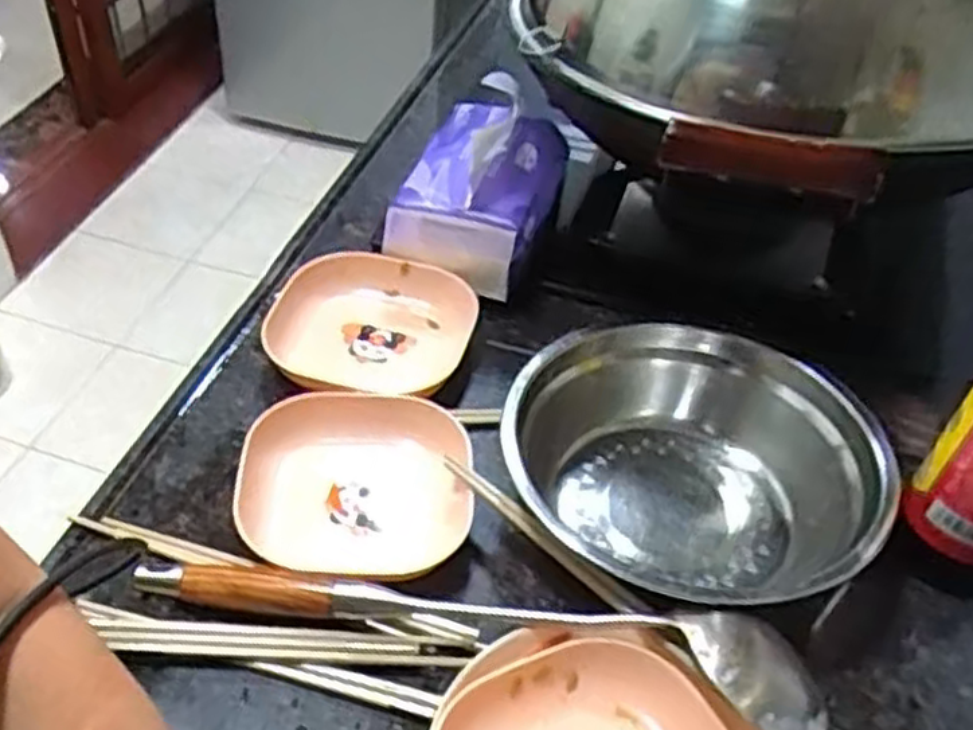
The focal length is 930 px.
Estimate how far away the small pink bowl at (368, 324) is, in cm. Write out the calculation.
Edge pixels: (266, 314), (475, 331)
Real span ≈ 14.7 cm
Span in pixels = √((475 - 266)² + (331 - 314)²) = 210 px
Depth = focal length × real span / span in pixels = 930 × 14.7 / 210 = 65.1 cm
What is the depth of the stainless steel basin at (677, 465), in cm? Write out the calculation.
Edge pixels: (505, 465), (897, 465)
Real span ≈ 23.0 cm
Span in pixels = 897 - 505 = 392 px
Depth = focal length × real span / span in pixels = 930 × 23.0 / 392 = 54.6 cm
